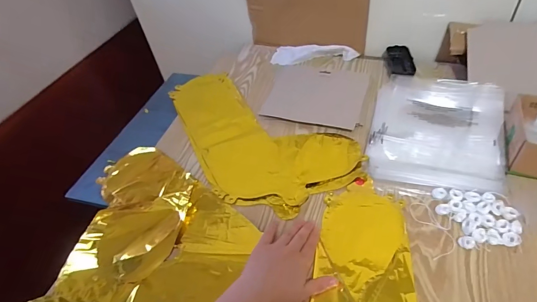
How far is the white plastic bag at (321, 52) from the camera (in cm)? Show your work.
Opposite edges: (271, 59), (359, 53)
Real size: about 20.6 cm
Size in pixels = sqrt((359 - 271)^2 + (59 - 53)^2) = 88 px
Focal length: about 330 px
Distance = focal length * real size / size in pixels = 330 * 20.6 / 88 = 77.3 cm
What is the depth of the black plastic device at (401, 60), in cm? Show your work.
Opposite edges: (384, 60), (413, 60)
Real size: about 6.5 cm
Size in pixels = 413 - 384 = 29 px
Distance = focal length * real size / size in pixels = 330 * 6.5 / 29 = 74.0 cm
